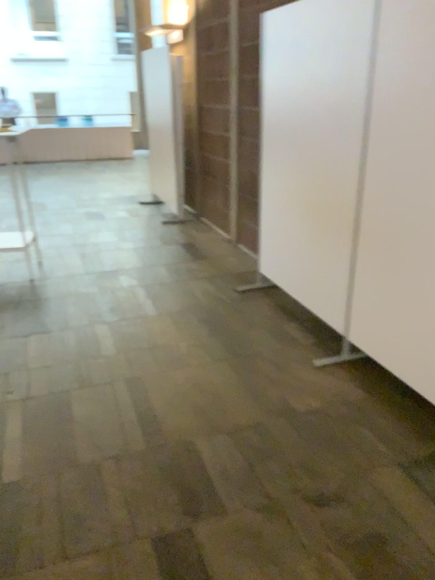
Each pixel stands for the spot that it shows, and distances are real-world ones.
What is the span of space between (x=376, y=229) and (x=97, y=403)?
1650 millimetres

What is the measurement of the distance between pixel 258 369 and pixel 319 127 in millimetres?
1420

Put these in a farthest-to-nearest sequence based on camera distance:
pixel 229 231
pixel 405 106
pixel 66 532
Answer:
pixel 229 231 → pixel 405 106 → pixel 66 532

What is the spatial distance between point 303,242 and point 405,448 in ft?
4.71

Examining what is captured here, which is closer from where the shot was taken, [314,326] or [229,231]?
[314,326]

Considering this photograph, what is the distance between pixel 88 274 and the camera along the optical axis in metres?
4.25

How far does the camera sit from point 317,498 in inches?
74.5

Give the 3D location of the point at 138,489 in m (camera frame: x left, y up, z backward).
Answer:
(0.32, -0.80, -1.95)

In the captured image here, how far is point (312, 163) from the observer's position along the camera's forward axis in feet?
9.50

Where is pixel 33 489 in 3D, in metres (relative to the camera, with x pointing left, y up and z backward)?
(0.74, -0.80, -1.95)

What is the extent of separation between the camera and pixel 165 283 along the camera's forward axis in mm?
4043

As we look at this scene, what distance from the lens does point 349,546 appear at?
1.69 m

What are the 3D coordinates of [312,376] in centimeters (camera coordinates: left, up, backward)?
(-52, -49, -271)

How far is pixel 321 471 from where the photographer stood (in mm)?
2027

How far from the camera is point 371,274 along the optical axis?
2.50m

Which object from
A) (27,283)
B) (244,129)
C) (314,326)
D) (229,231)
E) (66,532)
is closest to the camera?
(66,532)

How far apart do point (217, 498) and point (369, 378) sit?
3.89ft

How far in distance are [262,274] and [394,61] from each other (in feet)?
6.67

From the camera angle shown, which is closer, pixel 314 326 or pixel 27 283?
pixel 314 326

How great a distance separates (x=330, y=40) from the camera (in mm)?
2555

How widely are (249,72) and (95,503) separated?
364 cm

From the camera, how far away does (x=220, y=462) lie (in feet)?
6.84

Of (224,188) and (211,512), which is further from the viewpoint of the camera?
(224,188)
